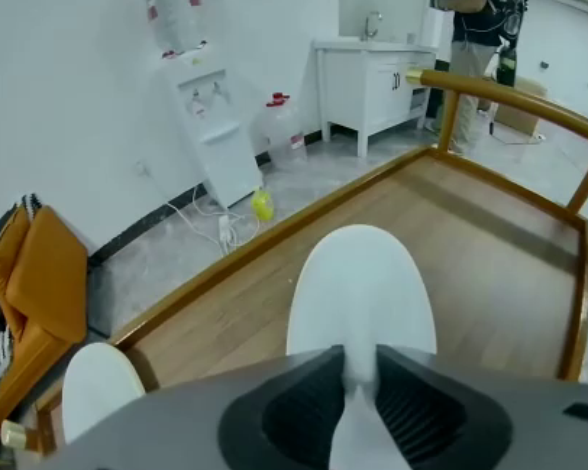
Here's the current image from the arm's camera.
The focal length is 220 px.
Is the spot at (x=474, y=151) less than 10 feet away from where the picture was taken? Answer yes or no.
Yes
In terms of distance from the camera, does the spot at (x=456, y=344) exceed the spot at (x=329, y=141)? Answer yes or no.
No
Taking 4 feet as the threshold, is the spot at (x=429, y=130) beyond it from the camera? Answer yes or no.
Yes
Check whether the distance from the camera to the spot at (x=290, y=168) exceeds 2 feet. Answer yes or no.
Yes
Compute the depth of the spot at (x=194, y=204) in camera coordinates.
4.7 feet
